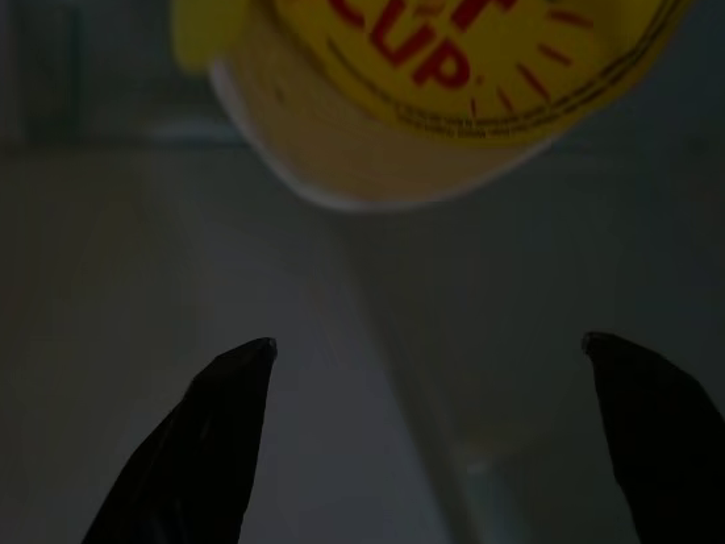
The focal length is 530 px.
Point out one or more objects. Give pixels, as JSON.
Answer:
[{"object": "cup", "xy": [448, 55]}]

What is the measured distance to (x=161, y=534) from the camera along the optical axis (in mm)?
67

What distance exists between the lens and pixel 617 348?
3.86 inches

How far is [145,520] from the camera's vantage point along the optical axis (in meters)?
0.066

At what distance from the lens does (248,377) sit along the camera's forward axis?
94mm
